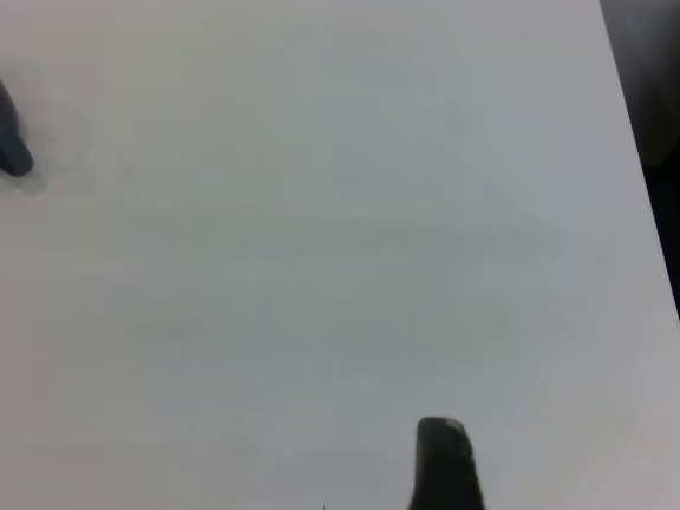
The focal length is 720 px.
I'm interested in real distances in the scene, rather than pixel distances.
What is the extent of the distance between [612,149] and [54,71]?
46.3cm

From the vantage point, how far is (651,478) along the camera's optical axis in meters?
0.458

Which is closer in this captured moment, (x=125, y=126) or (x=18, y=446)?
(x=18, y=446)

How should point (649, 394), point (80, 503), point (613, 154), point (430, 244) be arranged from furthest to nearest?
1. point (613, 154)
2. point (430, 244)
3. point (649, 394)
4. point (80, 503)

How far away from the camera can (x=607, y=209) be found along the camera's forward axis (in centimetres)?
56.0

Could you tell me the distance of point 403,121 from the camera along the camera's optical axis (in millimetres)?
597

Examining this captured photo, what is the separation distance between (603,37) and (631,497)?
40.4 cm

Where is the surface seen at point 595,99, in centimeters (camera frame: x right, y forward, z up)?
(21.4, 61.6, 13.0)

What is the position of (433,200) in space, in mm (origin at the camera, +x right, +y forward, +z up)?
(72, 558, 42)

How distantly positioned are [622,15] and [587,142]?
436 mm

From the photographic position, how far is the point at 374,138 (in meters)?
0.586

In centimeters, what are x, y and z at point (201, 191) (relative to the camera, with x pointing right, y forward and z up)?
(-10.7, 55.2, 4.9)

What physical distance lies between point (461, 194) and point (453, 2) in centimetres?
21.1

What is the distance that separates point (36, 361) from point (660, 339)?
42.7cm

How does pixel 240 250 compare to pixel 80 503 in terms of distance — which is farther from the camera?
pixel 240 250

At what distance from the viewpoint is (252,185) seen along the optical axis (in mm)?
557

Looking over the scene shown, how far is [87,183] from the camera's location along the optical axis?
0.551 metres

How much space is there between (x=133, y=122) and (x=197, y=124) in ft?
0.168

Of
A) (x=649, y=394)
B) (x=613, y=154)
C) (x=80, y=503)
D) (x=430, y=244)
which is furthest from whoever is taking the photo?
(x=613, y=154)

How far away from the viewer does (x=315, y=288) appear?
51.5 cm

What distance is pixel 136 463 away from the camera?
1.469ft

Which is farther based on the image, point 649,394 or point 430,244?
point 430,244

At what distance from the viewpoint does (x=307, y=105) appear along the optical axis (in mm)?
600
